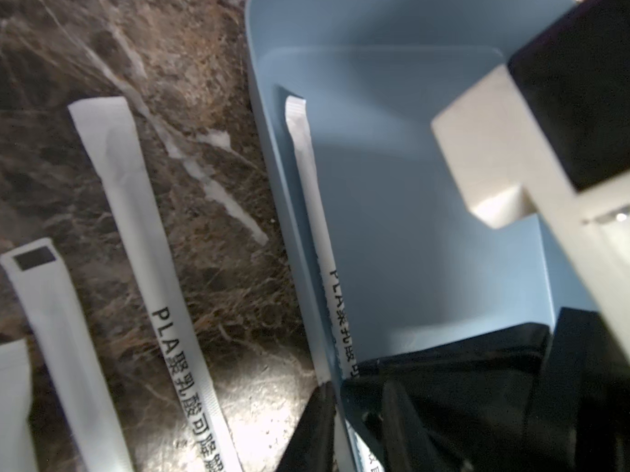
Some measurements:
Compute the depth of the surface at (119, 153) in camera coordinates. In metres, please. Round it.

0.11 m

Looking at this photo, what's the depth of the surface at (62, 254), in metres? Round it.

0.11 m

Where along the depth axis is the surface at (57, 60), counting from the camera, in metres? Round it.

0.11 m

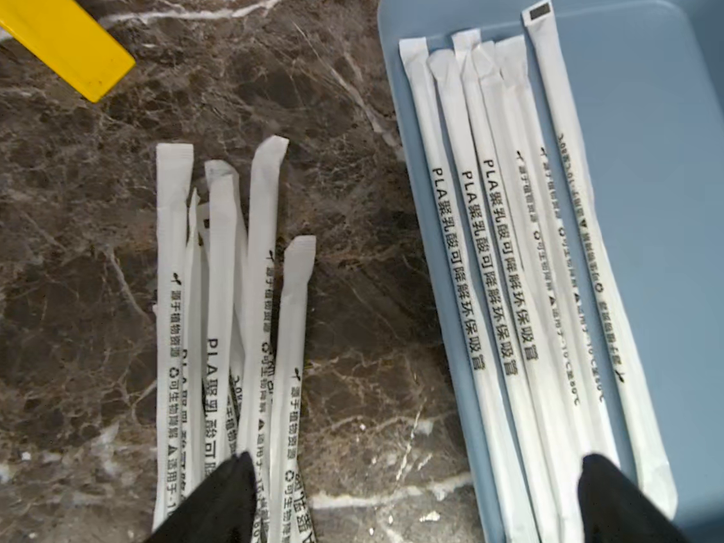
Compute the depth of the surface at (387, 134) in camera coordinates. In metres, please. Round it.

0.22 m

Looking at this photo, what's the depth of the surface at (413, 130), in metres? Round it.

0.21 m

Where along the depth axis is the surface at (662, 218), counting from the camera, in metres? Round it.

0.20 m

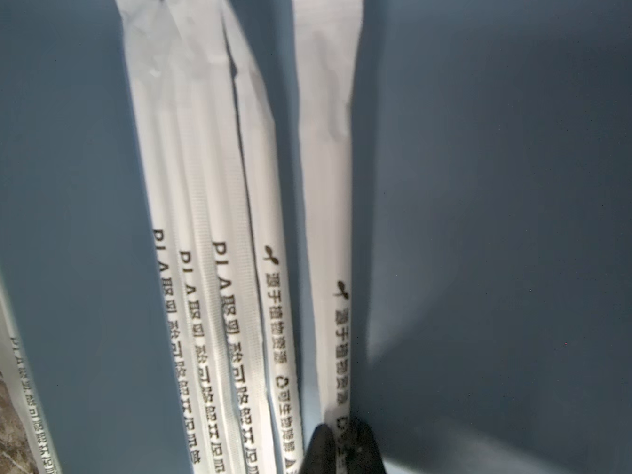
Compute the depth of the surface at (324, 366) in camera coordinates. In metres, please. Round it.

0.09 m

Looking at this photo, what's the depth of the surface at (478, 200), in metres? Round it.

0.07 m

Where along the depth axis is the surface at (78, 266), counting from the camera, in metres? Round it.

0.10 m

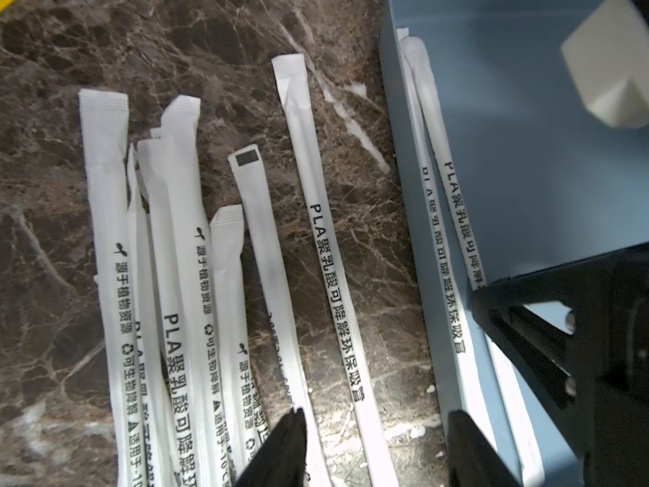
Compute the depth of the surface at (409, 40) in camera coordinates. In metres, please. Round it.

0.16 m

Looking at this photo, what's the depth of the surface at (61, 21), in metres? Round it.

0.15 m

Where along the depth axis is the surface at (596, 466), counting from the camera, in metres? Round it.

0.08 m

